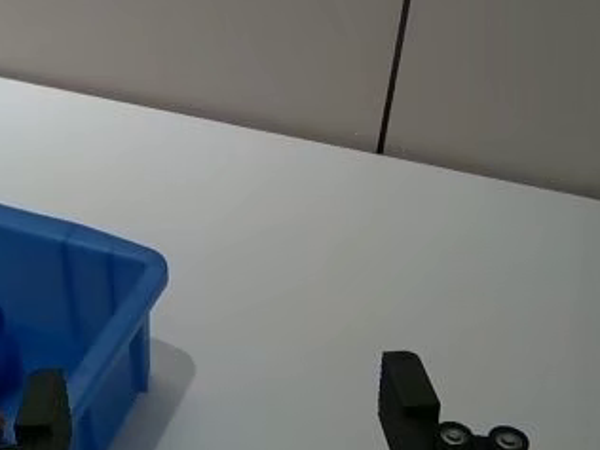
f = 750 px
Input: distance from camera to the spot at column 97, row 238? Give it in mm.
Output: about 337 mm
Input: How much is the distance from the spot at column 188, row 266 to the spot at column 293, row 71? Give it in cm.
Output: about 17.4 cm
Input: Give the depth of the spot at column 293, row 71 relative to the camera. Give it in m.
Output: about 0.529 m
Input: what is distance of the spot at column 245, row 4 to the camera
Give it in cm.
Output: about 50.7 cm
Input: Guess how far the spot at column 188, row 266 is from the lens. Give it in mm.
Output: about 434 mm
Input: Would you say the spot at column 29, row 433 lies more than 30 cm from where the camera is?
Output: no
